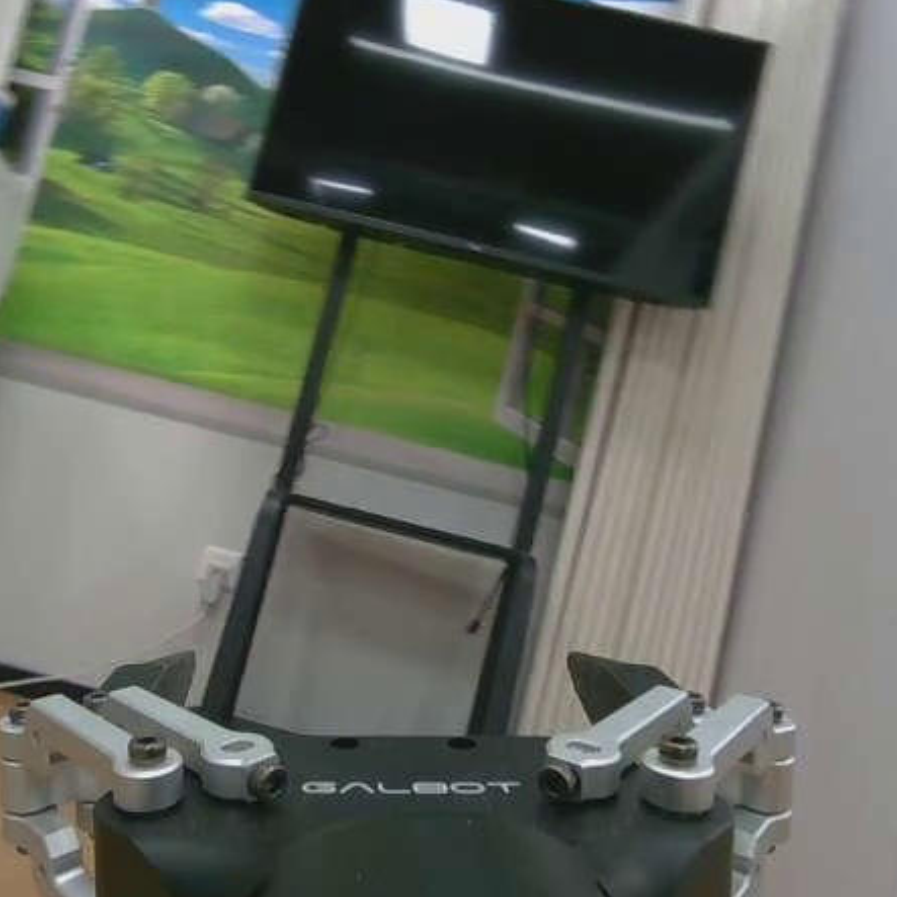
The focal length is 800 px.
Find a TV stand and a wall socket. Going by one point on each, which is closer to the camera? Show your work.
TV stand: at (497, 687), depth ≈ 149.2 cm
Wall socket: at (221, 565), depth ≈ 178.1 cm
Comparison: 149.2 < 178.1
Closer to the camera: TV stand
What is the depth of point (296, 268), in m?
1.832
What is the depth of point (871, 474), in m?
1.370
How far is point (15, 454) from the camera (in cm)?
180.6
